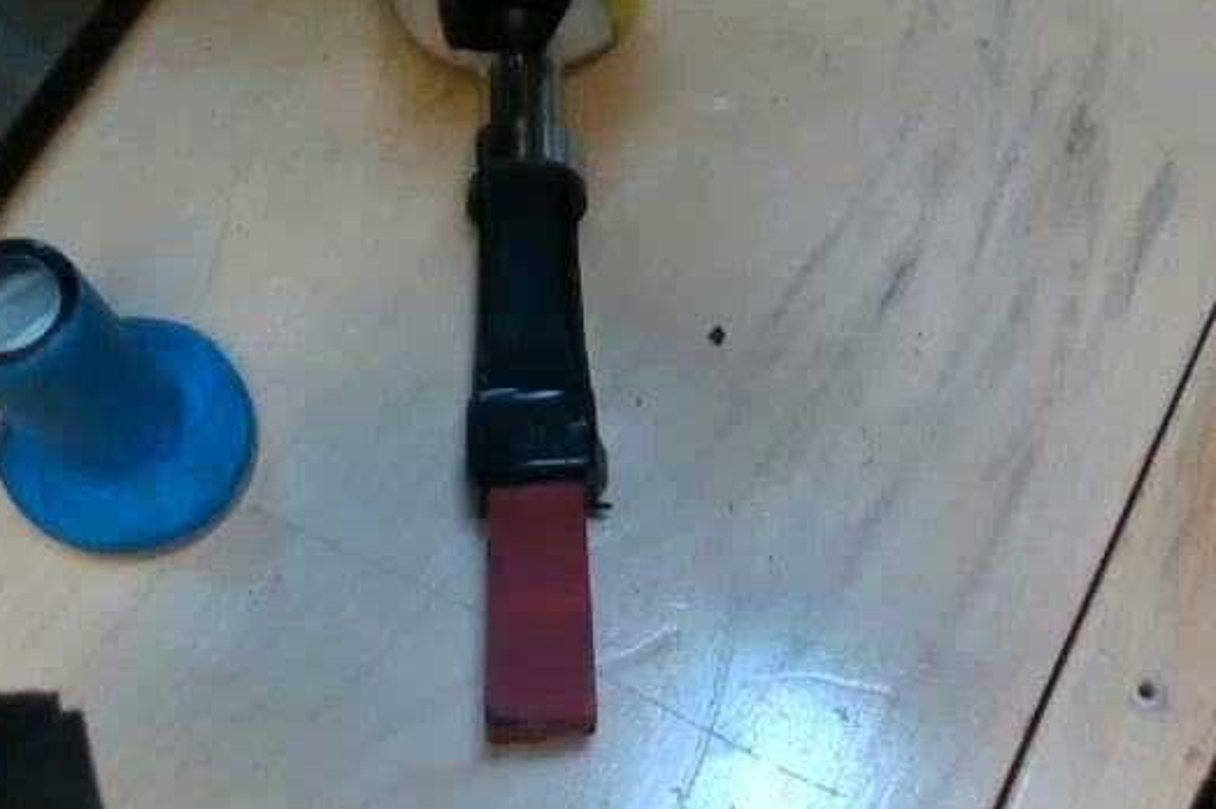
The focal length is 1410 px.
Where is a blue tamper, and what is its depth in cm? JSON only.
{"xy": [91, 414], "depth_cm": 25.5}
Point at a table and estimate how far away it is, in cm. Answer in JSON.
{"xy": [975, 333], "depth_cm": 30.9}
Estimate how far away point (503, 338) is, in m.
0.281
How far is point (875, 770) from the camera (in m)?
0.279
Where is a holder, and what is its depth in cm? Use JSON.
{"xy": [528, 310], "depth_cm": 28.4}
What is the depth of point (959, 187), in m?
0.320
